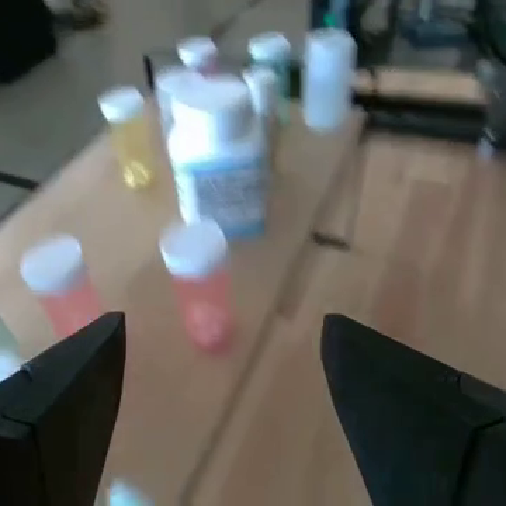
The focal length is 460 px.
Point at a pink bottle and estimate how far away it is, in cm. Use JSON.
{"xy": [52, 266], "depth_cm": 18.5}
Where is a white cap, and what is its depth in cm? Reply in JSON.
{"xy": [193, 241], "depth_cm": 18.1}
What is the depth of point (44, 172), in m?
2.20
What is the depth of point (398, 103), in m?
0.61
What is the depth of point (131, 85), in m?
2.75
